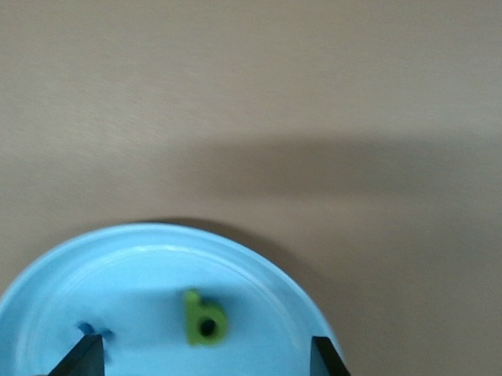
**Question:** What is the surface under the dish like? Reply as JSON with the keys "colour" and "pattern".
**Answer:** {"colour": "greyish brown", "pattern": "plain"}

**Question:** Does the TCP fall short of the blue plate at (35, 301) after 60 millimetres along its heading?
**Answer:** no

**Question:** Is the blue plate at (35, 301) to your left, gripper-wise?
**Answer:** yes

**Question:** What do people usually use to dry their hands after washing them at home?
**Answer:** A towel

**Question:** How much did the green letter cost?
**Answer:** Can't tell from the photo.

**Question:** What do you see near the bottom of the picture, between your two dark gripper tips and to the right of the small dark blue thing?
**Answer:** A green letter b

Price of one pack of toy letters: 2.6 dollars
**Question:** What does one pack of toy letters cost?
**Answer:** One pack of toy letters costs 2.6 dollars.

